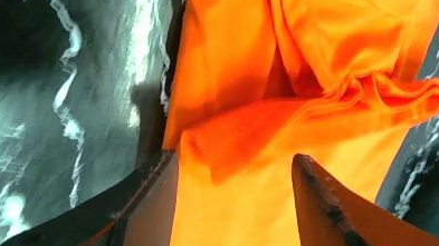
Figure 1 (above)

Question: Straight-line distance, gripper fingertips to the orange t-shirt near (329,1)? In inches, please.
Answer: 4.2 in

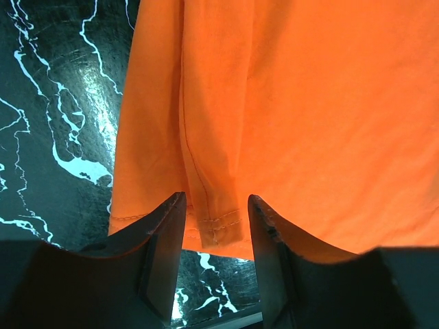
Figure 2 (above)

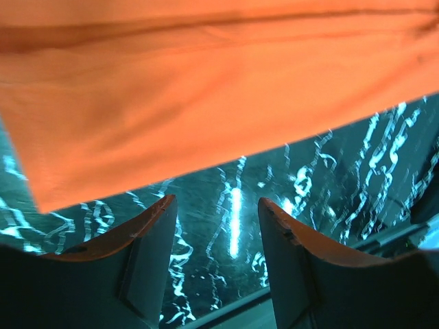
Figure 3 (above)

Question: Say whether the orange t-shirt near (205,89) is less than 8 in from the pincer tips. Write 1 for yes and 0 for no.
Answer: 1

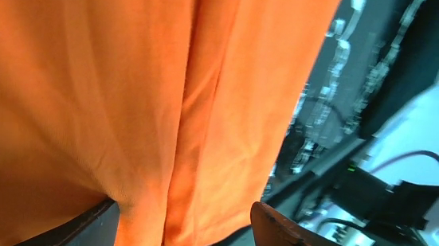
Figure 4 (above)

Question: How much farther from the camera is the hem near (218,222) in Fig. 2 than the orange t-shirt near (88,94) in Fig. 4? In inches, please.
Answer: 2.5 in

